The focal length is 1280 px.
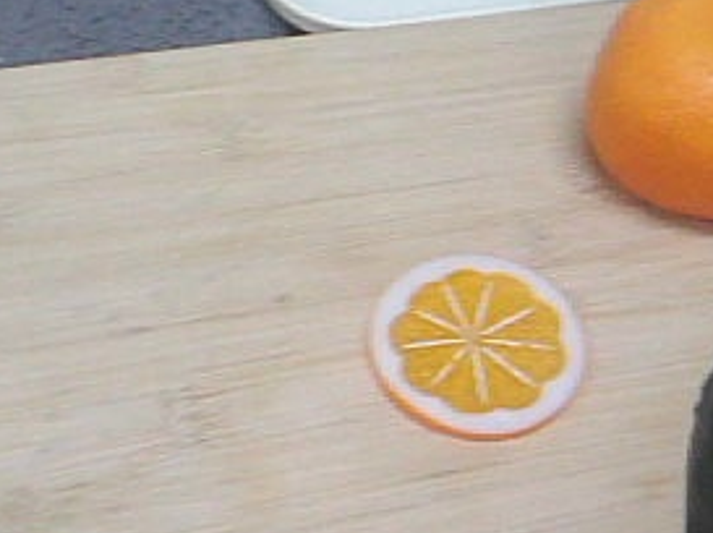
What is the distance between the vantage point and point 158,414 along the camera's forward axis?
31.6 centimetres

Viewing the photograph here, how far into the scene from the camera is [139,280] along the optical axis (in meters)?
0.342

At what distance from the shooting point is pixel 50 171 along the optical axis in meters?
0.364

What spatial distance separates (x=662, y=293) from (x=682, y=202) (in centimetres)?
2.7

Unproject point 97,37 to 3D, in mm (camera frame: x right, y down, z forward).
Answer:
(-86, -76, 424)

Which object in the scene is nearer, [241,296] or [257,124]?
[241,296]

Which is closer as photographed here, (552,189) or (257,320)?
(257,320)

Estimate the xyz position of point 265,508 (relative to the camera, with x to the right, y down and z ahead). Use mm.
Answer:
(-22, 57, 303)

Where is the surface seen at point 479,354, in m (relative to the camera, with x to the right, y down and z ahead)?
(0.032, 0.023, 0.333)

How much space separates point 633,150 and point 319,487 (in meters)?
0.131

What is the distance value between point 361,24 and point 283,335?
0.431 ft

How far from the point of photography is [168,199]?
0.362 meters

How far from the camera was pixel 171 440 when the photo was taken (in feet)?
1.026

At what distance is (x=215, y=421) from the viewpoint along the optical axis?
31.7 cm

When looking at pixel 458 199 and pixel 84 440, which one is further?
pixel 458 199

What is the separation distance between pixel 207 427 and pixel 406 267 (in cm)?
7.5

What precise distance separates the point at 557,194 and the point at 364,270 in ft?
0.219

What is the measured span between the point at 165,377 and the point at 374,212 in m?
0.081

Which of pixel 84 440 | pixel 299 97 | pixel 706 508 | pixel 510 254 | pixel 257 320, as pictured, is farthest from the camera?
pixel 299 97

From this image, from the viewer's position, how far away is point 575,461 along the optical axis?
320mm

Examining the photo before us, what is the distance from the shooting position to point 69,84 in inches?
15.22

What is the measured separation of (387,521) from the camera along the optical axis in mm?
304

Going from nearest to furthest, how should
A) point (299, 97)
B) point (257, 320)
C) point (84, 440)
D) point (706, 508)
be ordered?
point (706, 508) → point (84, 440) → point (257, 320) → point (299, 97)
